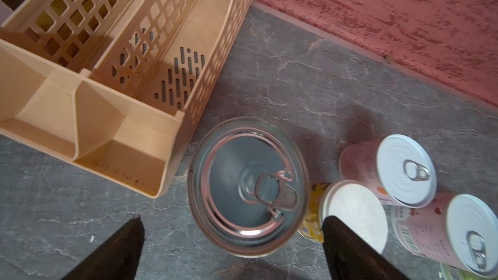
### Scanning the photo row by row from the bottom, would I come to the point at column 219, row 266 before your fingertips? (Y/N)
Y

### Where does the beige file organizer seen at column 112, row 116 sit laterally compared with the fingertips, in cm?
12.9 cm to the left

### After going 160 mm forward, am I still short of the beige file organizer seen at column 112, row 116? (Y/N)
N

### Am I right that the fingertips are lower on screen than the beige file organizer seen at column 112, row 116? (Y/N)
Y

